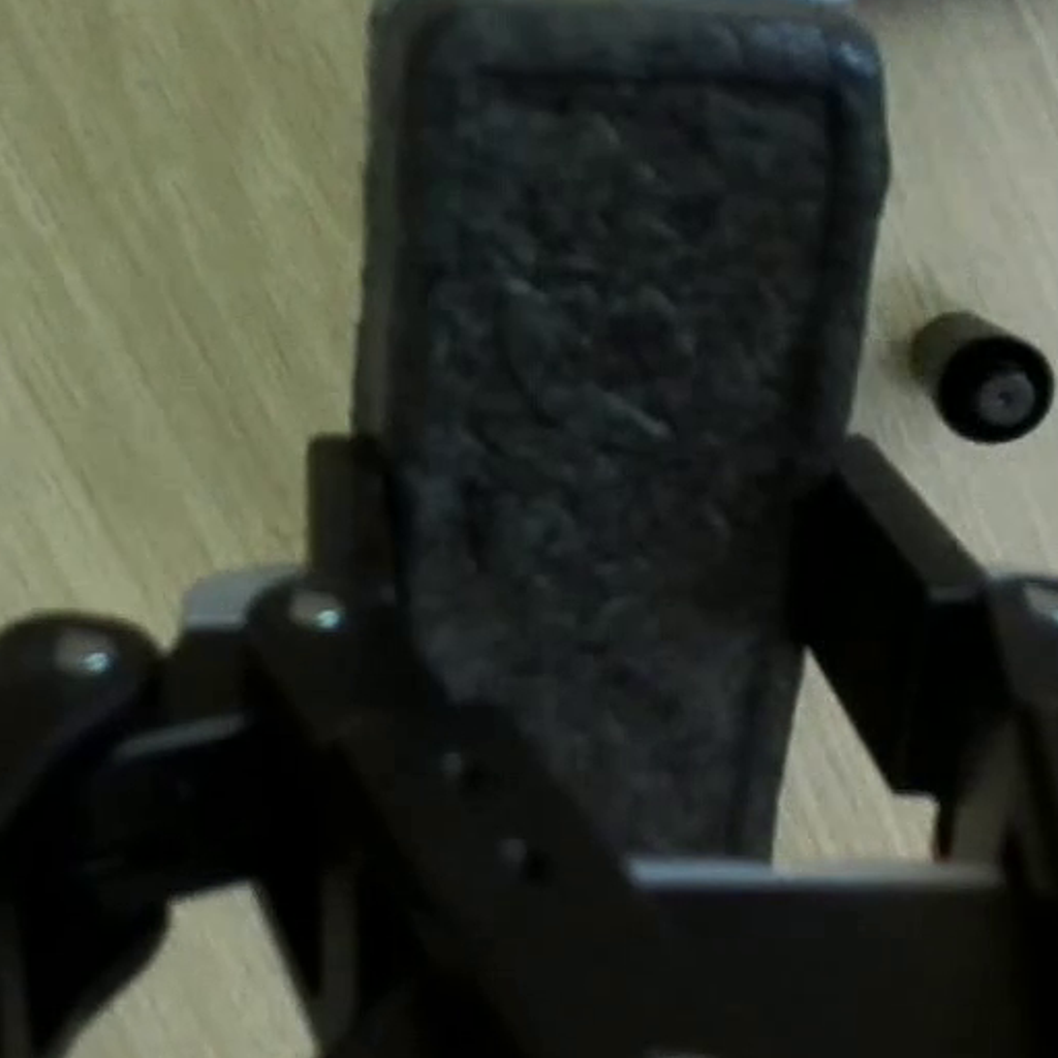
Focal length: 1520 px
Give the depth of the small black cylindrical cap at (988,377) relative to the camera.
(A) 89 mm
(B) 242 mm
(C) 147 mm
(B) 242 mm

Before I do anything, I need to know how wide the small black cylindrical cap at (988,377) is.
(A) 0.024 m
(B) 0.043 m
(A) 0.024 m

